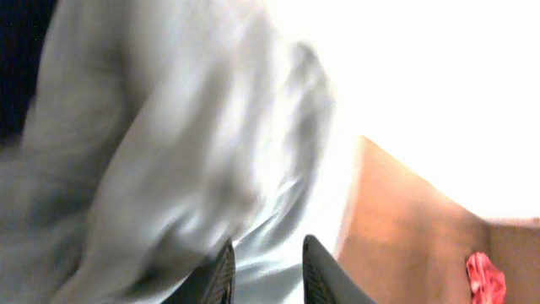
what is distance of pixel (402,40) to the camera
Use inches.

9.0 in

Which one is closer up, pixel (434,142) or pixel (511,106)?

pixel (511,106)

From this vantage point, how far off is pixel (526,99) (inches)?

10.9 in

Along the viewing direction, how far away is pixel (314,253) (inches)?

3.1 in

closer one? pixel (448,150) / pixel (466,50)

pixel (466,50)

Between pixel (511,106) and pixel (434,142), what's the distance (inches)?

5.1 in

